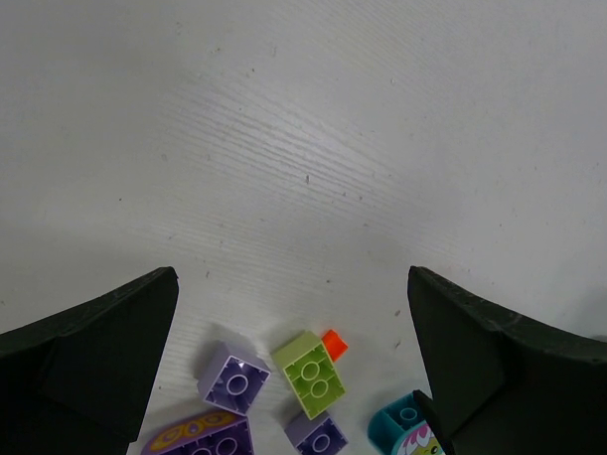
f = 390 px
Operator: how much further is the spot at (x=316, y=74) than the spot at (x=11, y=98) from the cam
Robot: Roughly 63 mm
Operator: Guess how far the spot at (x=444, y=127) is from the lens.
Robot: Roughly 298 mm
Operator: Find the distance between the spot at (x=483, y=67) and the camera.
Robot: Roughly 306 mm
Operator: Relative to the camera, is the spot at (x=471, y=280) farther off than the spot at (x=350, y=285)?
Robot: Yes
Operator: please estimate depth for the spot at (x=297, y=437)
Robot: Roughly 260 mm
Operator: How distant is the spot at (x=483, y=67) from the spot at (x=444, y=127)?
Robot: Roughly 61 mm
Operator: The spot at (x=471, y=280) to the spot at (x=316, y=74), how far?
Robot: Roughly 216 mm
Operator: What's the distance between the spot at (x=297, y=437) and the spot at (x=11, y=98)?
Robot: Roughly 256 mm
